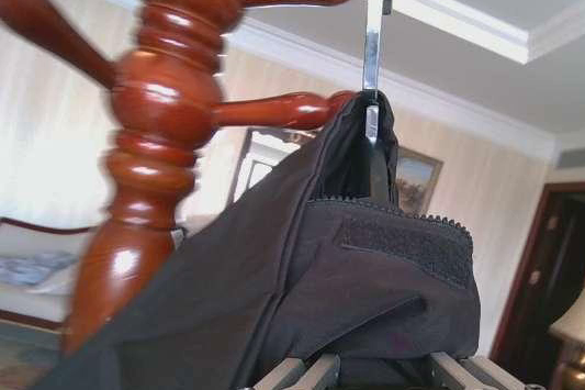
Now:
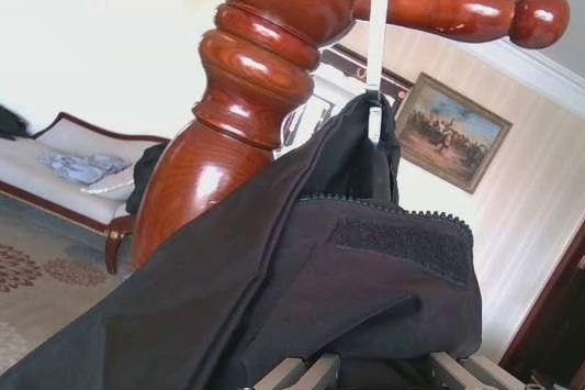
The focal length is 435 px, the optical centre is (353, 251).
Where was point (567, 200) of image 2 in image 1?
[508, 222]
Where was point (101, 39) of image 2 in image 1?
[36, 141]
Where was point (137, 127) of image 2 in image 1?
[80, 220]
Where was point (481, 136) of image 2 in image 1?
[417, 177]
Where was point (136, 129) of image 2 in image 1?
[80, 221]
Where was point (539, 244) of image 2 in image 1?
[491, 268]
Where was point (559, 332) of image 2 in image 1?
[527, 348]
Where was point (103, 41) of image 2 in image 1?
[38, 143]
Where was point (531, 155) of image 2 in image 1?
[466, 187]
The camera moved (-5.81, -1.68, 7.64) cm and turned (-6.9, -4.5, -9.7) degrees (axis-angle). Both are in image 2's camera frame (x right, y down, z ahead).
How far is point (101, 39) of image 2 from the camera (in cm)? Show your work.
Match in image 1: (36, 141)
Lens distortion: small
Without the rotation = (36, 141) rotated by (6.9, 4.5, 9.7) degrees = (100, 41)
Parallax in y = 41 - 39 = 2 px, too small to triangulate
Depth by eye: about 290.7 cm
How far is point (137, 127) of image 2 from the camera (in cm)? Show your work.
Match in image 1: (80, 220)
Lens distortion: small
Without the rotation = (80, 220) rotated by (6.9, 4.5, 9.7) degrees = (133, 127)
Parallax in x = 133 - 137 = -4 px, too small to triangulate
Depth by eye: about 306.4 cm
